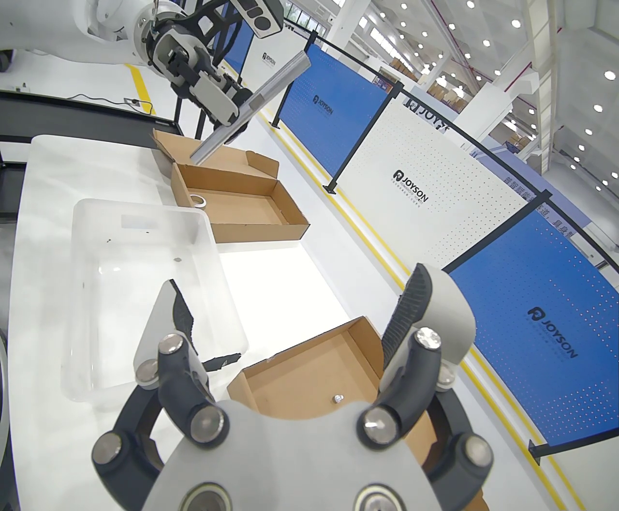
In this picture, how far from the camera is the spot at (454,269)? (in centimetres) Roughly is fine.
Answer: 177
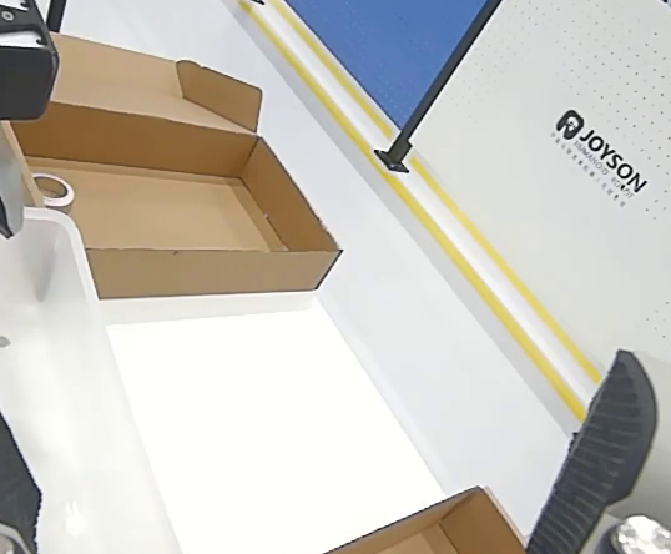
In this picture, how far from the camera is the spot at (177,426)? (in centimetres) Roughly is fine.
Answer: 48
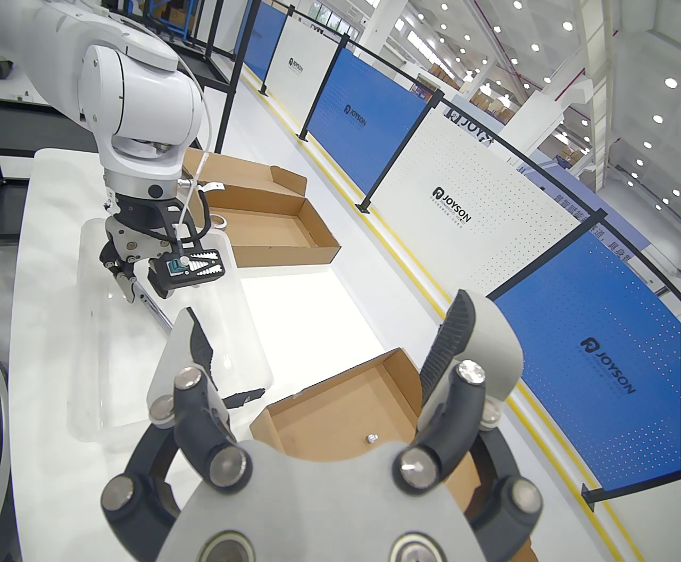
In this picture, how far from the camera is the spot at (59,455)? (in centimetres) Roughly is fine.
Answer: 25
